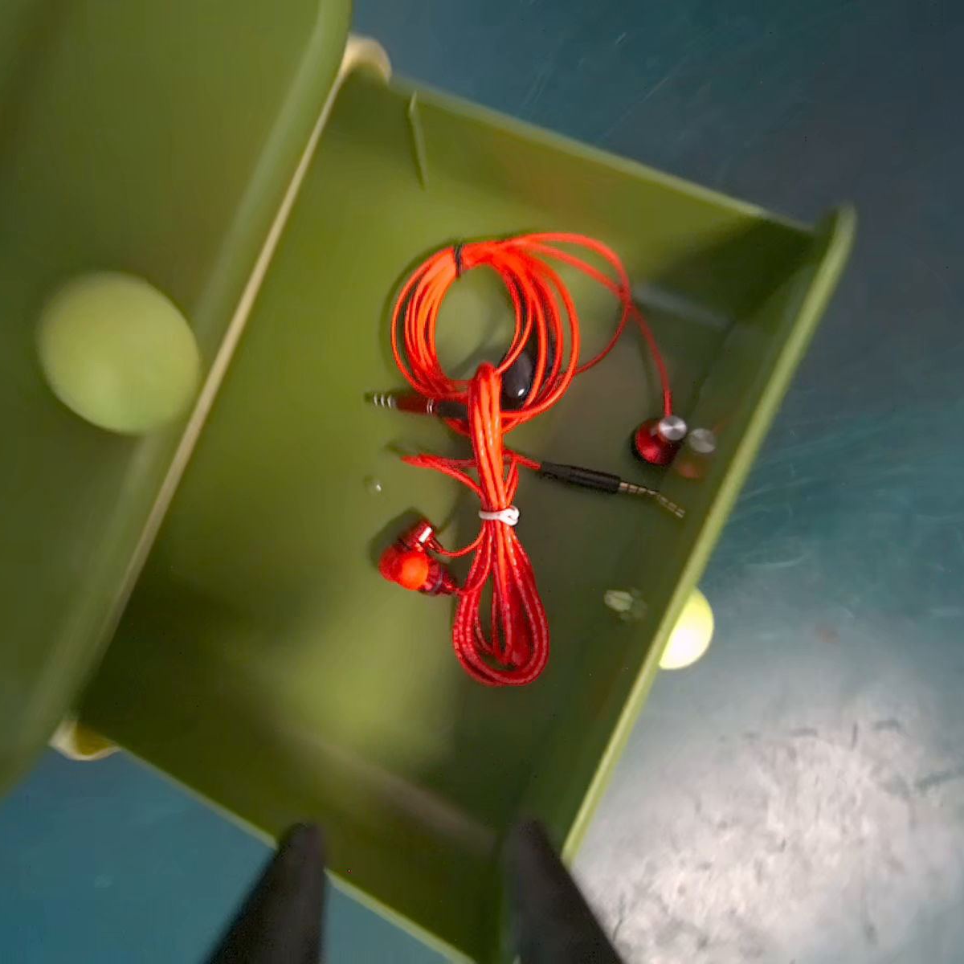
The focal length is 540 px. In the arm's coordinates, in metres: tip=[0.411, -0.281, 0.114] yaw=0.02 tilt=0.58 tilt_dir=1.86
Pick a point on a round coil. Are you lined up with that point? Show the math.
Round coil: at (492, 326)
Where the gripper would land: (469, 686)
Error right in the image ≈ 0.010 m
Error up in the image ≈ 0.117 m
Image right, in the arm's axes = (cos(yaw), sin(yaw)) = (cos(0.02), sin(0.02)) = (1.000, 0.020)
Image up, in the arm's axes = (-sin(yaw), cos(yaw)) = (-0.020, 1.000)
Move = error right · image right + error up · image up = 0.010 · (1.000, 0.020) + 0.117 · (-0.020, 1.000) = (0.008, 0.117) m
New position = tip + move = (0.411, -0.281) + (0.008, 0.117) = (0.419, -0.164) m
Distance to move = √(0.008² + 0.117²) = 0.117 m
Lined up (within 0.02 m)? 0.117 ≥ 0.02, so no
